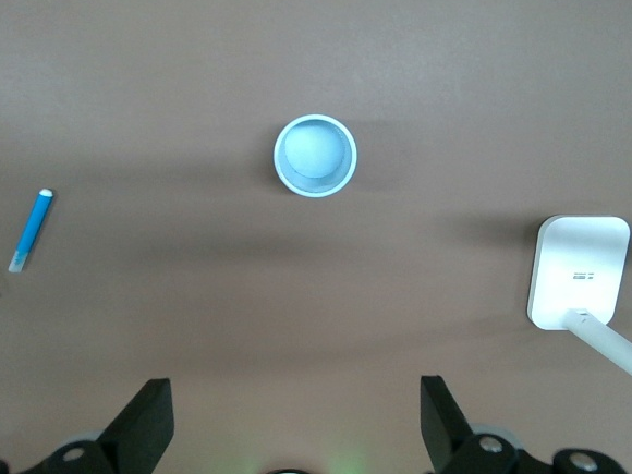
1. What is the distance between the camera and the blue cup located at <315, 156>?
About 21.5 in.
2. What is the distance between the camera and the spot at <52, 67>?
About 20.8 in.
3. What is the distance between the camera and the spot at <284, 412>?
About 26.4 in.
4. What is the distance between the camera and the spot at <508, 51>?
About 20.1 in.
5. What is the distance between the camera and the spot at <250, 203>?
About 22.6 in.
6. What is the distance between the camera and the spot at <318, 56>?
About 20.4 in.
7. distance camera the spot at <243, 291>
The depth is 24.1 in.
